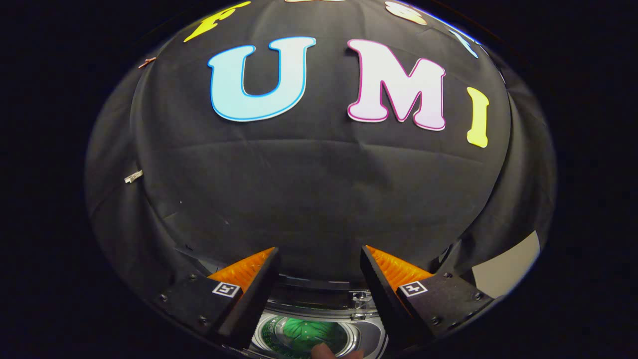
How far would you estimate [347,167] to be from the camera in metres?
0.474

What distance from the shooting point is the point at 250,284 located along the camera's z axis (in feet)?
0.264

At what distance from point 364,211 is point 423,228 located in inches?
13.34

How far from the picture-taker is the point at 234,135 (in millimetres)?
403

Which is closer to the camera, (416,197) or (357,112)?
(357,112)

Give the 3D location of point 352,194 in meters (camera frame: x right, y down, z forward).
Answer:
(0.095, 0.032, 0.519)

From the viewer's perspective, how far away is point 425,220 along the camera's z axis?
0.591 meters

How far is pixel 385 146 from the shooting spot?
1.460ft

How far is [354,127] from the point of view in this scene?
416mm

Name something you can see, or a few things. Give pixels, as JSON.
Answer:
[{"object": "washing machine", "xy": [367, 343]}]

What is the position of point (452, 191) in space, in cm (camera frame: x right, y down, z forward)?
(54.0, 2.4, 52.7)

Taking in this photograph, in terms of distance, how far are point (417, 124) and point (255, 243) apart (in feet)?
2.577

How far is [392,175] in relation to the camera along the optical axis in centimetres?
49.2

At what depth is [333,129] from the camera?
0.418 m

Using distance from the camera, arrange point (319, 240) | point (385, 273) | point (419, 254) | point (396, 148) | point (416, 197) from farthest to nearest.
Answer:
point (419, 254), point (319, 240), point (416, 197), point (396, 148), point (385, 273)

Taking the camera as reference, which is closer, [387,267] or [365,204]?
[387,267]

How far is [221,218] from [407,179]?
28.03 inches

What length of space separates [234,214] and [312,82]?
564mm
